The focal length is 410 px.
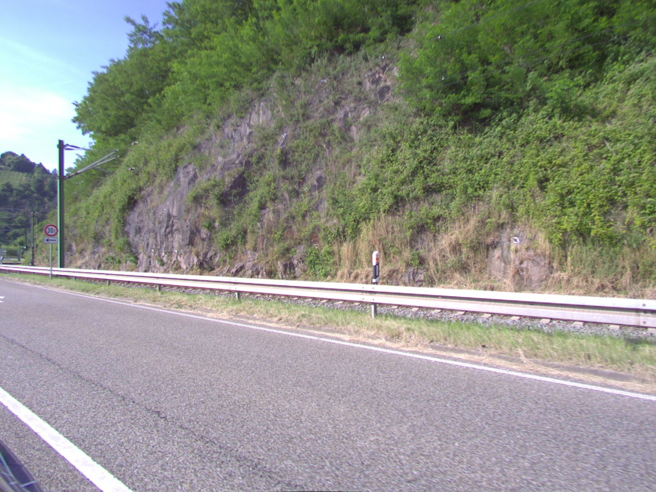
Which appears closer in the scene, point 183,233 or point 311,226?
point 311,226

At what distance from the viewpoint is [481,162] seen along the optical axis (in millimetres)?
15221

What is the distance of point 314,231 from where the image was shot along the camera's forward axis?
19917mm

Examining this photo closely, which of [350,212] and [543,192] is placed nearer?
[543,192]

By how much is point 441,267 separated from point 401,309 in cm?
539

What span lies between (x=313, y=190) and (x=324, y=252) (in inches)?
145

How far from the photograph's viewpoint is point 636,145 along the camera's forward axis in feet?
40.5

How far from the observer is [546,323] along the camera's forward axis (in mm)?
8195

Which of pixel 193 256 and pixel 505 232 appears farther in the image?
pixel 193 256

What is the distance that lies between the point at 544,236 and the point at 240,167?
1627cm

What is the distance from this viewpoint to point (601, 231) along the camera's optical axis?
40.3 ft

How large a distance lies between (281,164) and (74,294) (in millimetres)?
11475

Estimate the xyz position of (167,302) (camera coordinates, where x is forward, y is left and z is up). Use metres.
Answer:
(10.83, 4.30, -1.46)

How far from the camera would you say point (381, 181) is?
17341mm

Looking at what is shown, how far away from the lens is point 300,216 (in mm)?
20330

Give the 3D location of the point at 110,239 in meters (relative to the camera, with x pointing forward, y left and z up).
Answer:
(32.20, 17.29, 0.49)

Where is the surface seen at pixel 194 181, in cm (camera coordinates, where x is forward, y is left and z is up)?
(2665, 876, 414)

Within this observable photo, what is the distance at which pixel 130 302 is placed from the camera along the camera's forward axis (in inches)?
466

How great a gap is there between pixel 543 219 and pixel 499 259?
1941 millimetres

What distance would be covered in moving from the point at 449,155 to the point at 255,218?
34.8 feet

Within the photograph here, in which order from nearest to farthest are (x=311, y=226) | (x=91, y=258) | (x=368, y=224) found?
(x=368, y=224) → (x=311, y=226) → (x=91, y=258)

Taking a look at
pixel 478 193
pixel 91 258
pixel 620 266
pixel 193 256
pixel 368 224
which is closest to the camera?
pixel 620 266

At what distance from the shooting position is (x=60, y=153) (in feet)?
72.3
